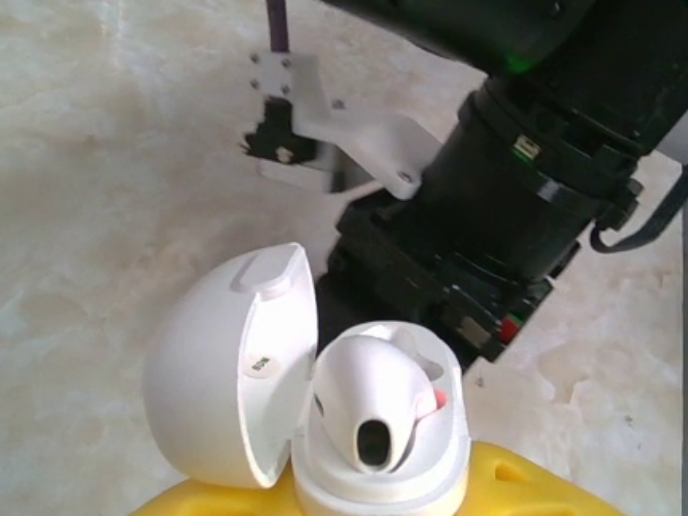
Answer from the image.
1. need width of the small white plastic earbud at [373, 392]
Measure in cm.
Around 1.4 cm
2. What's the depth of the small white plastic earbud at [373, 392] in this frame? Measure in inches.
Around 2.6 in
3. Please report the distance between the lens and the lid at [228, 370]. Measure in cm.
Around 6.3 cm
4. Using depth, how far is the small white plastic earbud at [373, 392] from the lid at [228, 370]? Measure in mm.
Around 15 mm
